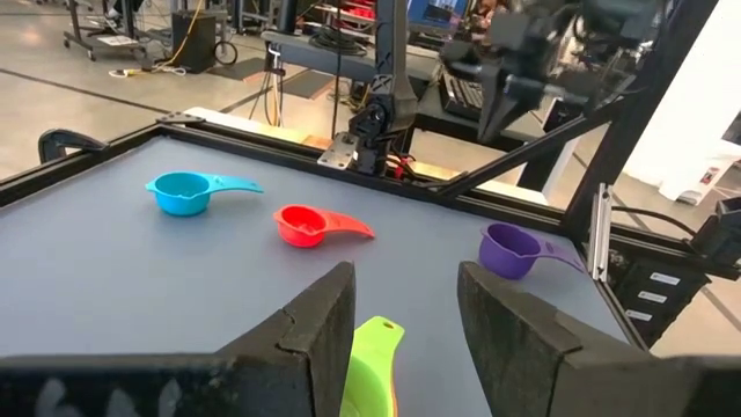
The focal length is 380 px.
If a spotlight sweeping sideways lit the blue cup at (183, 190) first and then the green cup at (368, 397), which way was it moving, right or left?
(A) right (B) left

A

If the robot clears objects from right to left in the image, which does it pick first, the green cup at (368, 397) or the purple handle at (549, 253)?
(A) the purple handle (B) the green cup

A

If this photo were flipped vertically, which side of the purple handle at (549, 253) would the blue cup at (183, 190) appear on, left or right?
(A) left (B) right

A

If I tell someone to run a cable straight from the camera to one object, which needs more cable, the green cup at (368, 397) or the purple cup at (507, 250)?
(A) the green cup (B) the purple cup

B

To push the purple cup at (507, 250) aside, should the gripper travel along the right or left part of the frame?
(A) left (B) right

B

